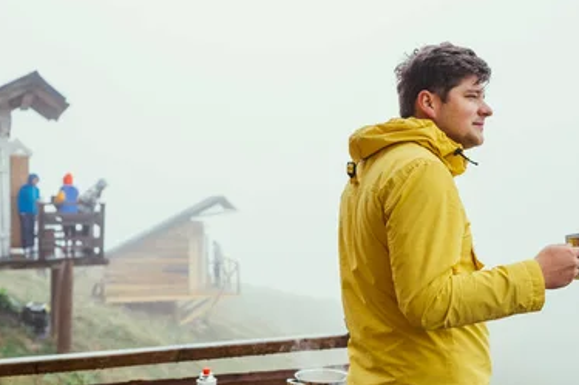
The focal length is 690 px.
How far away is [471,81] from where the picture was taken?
5.55ft

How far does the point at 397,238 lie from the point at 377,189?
0.43ft

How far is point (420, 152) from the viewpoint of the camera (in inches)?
60.2

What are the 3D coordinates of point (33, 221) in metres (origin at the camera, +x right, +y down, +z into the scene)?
(-4.94, 0.56, 13.88)

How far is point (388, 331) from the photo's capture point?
5.21 feet

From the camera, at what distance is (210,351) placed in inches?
127

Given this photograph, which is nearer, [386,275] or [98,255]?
[386,275]

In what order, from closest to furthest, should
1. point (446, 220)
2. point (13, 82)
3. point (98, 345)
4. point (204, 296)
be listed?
point (446, 220)
point (13, 82)
point (98, 345)
point (204, 296)

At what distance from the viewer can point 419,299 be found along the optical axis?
1423 millimetres

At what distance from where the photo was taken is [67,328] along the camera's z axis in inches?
554

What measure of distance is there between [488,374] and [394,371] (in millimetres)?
235

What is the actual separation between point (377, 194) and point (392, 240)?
0.12 metres

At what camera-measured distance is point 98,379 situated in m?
15.6

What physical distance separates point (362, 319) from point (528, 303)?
1.35 feet

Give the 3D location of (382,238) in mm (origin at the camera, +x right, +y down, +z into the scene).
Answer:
(212, 106, 1564)

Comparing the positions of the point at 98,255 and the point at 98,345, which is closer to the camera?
the point at 98,255

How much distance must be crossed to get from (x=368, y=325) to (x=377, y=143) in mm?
434

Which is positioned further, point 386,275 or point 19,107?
point 19,107

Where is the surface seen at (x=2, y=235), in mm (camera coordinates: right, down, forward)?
(-5373, 808, 13524)

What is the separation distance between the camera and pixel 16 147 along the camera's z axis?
55.1 feet

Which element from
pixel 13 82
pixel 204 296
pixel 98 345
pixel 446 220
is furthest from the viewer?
pixel 204 296

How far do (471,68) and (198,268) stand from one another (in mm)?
22734

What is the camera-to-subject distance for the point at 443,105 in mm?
1688
